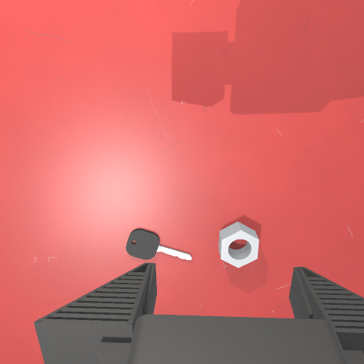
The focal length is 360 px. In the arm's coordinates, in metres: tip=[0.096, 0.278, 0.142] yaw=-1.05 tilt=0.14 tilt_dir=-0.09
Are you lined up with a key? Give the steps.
Key: at (149, 246)
Where the gripper would land: (201, 175)
Gap right in the picture ≈ -0.045 m
Gap up in the picture ≈ -0.065 m
Picture right, in the arm's axes = (cos(yaw), sin(yaw)) = (cos(-1.05), sin(-1.05)) = (0.498, -0.867)
Picture up, in the arm's axes = (-sin(yaw), cos(yaw)) = (0.867, 0.498)
Move = gap right × picture right + gap up × picture up = -0.045 × (0.498, -0.867) + (-0.065) × (0.867, 0.498) = (-0.079, 0.007) m
Target = tip + move = (0.096, 0.278) + (-0.079, 0.007) = (0.017, 0.285) m
Length of the move = √((-0.079)² + 0.007²) = 0.079 m
Lined up (within 0.02 m)? 0.079 ≥ 0.02, so no
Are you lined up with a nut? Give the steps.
Nut: at (240, 253)
Where the gripper would land: (201, 175)
Gap right in the picture ≈ 0.035 m
Gap up in the picture ≈ -0.071 m
Picture right, in the arm's axes = (cos(yaw), sin(yaw)) = (cos(-1.05), sin(-1.05)) = (0.498, -0.867)
Picture up, in the arm's axes = (-sin(yaw), cos(yaw)) = (0.867, 0.498)
Move = gap right × picture right + gap up × picture up = 0.035 × (0.498, -0.867) + (-0.071) × (0.867, 0.498) = (-0.044, -0.066) m
Target = tip + move = (0.096, 0.278) + (-0.044, -0.066) = (0.052, 0.212) m
Length of the move = √((-0.044)² + (-0.066)²) = 0.079 m
Lined up (within 0.02 m)? 0.079 ≥ 0.02, so no
